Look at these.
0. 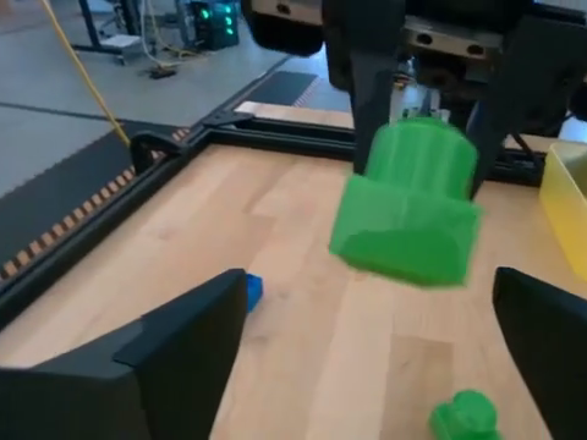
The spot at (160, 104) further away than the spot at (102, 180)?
Yes
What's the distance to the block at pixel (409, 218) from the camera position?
0.3 feet
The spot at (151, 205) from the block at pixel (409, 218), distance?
1.4 feet
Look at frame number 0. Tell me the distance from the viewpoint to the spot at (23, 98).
10.5 feet
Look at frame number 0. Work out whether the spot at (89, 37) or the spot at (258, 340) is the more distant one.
The spot at (89, 37)
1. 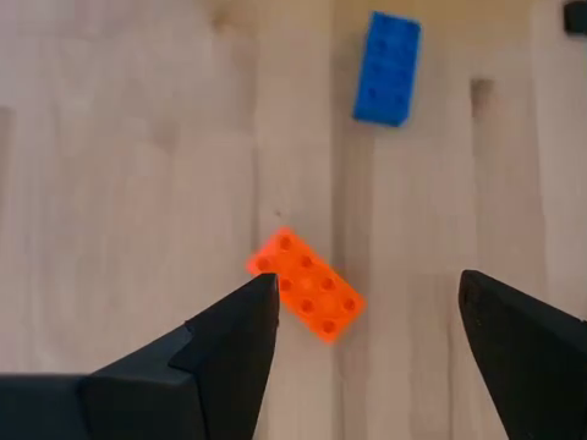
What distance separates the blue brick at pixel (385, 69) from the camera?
0.8 feet
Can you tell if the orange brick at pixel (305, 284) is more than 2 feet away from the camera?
No
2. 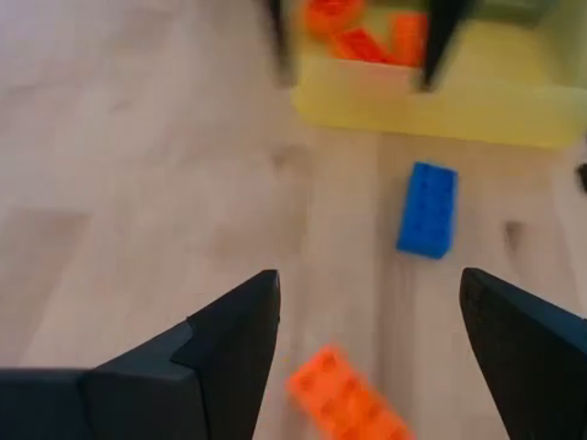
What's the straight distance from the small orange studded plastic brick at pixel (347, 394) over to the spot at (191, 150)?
0.6 feet
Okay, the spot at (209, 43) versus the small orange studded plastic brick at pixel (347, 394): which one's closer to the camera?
The small orange studded plastic brick at pixel (347, 394)
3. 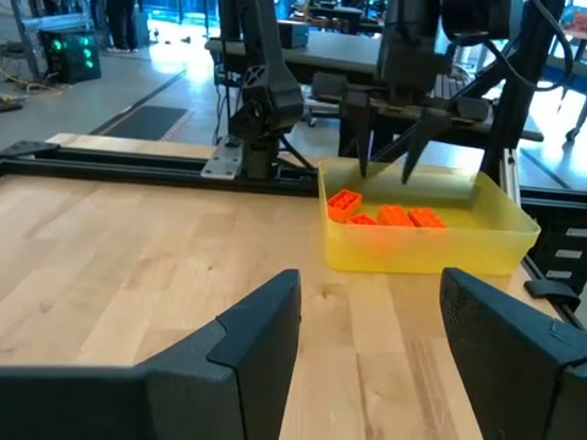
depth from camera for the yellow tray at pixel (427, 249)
1.4 feet
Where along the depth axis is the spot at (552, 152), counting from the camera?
10.7 feet
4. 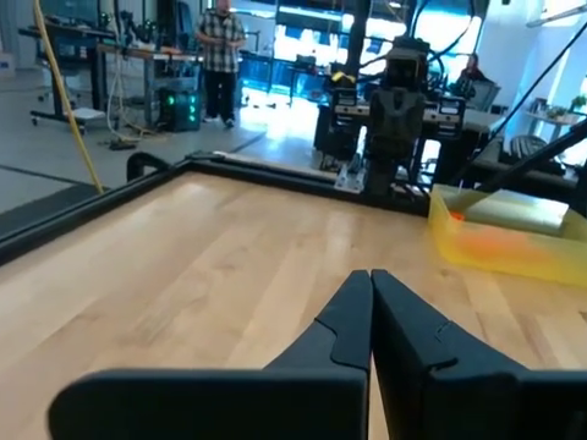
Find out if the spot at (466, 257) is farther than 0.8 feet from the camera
Yes
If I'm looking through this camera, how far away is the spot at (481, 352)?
0.2 feet
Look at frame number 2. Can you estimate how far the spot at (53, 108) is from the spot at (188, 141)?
0.3 feet
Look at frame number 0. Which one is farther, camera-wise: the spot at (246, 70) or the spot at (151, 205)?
The spot at (246, 70)
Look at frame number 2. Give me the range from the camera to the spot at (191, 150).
0.9 feet
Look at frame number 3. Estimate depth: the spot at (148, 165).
2.1 feet
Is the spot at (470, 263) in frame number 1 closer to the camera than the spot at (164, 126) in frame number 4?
Yes
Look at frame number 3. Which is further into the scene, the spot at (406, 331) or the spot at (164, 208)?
The spot at (164, 208)
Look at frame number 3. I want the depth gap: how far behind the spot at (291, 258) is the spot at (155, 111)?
10.0 feet
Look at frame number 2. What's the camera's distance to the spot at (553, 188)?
0.9 feet
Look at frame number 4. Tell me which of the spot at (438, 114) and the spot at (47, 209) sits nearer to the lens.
The spot at (438, 114)
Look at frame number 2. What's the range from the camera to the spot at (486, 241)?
0.9 feet
